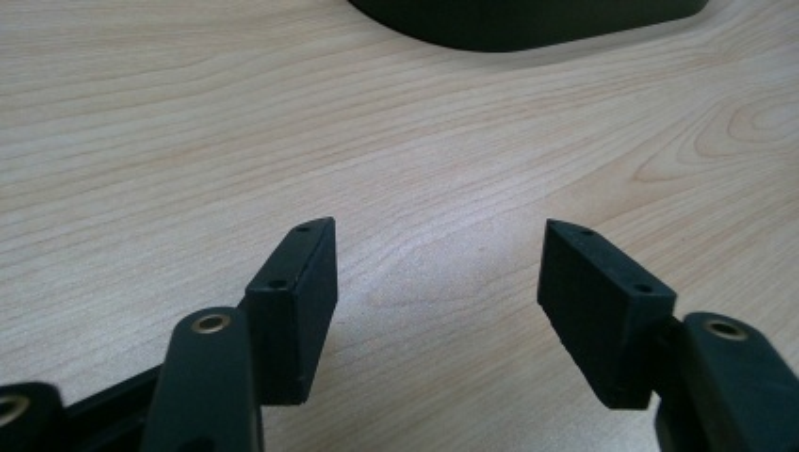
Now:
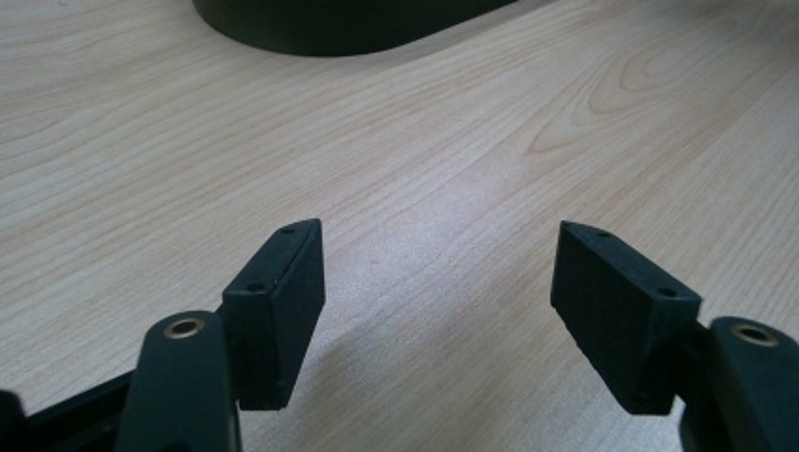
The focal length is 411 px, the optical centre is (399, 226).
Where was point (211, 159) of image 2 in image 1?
[340, 122]
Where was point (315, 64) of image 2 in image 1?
[438, 53]
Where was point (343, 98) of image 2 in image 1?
[463, 91]
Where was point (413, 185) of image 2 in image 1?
[524, 187]
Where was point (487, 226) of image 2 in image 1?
hidden
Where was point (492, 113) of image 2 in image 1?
[602, 135]
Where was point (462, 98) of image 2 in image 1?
[574, 114]
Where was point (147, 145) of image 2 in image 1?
[283, 98]
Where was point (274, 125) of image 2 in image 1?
[398, 102]
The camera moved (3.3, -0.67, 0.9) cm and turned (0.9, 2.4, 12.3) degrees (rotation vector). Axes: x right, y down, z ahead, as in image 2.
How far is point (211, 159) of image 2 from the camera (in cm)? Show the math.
Match in image 1: (340, 122)
Lens distortion: small
With the camera's turn undone = (340, 122) rotated by (-0.9, -2.4, -12.3) degrees = (302, 145)
Shift in x = 302 - 211 = 91 px
Pixels from centre = 302 - 399 = -97 px
Depth = (focal length · move right - pixels from centre · move ahead) / shift = (411 · 3.3 - (-97) · 0.9) / 91 = (1356.3 - (-87.3)) / 91 = 1443.6 / 91 = 15.9 cm
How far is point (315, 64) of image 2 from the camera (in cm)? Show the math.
Match in image 1: (438, 53)
Lens distortion: small
With the camera's turn undone = (438, 53) rotated by (-0.9, -2.4, -12.3) degrees = (384, 58)
Shift in x = 384 - 315 = 69 px
Pixels from centre = 384 - 399 = -15 px
Depth = (focal length · move right - pixels from centre · move ahead) / shift = (411 · 3.3 - (-15) · 0.9) / 69 = (1356.3 - (-13.5)) / 69 = 1369.8 / 69 = 19.9 cm
